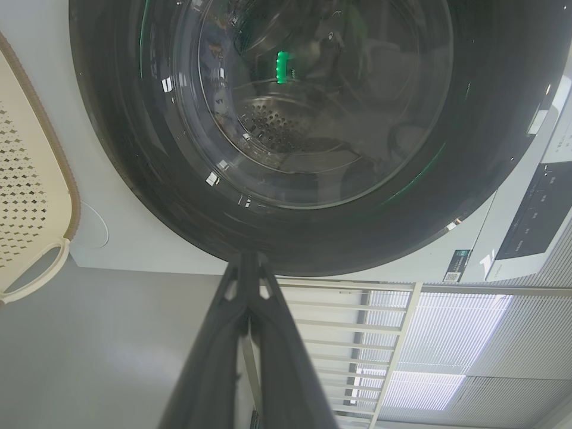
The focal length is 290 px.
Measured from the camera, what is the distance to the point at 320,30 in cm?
30.0

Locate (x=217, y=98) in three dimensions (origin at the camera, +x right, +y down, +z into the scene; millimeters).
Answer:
(-80, -137, 335)

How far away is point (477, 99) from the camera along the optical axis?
11.36 inches

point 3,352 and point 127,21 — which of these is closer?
point 127,21

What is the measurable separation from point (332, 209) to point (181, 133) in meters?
0.203

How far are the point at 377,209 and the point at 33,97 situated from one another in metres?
0.441

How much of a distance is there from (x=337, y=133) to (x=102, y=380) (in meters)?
0.673

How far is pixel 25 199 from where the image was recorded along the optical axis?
13.60 inches

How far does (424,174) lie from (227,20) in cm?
27.0

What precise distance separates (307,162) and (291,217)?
0.072 metres

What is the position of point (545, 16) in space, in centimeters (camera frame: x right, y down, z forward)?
(21.0, -16.0, 23.5)

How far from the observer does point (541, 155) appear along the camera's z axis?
344 mm

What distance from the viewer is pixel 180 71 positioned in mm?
307

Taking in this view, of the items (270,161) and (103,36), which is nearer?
(103,36)

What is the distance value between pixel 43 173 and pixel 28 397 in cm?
35.0

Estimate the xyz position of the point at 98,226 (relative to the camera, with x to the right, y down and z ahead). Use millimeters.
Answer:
(-299, 20, 438)

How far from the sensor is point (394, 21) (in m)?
0.289

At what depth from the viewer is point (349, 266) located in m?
0.381

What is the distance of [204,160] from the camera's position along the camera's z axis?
0.346 metres

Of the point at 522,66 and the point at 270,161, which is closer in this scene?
the point at 522,66

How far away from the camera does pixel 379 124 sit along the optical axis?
13.16 inches
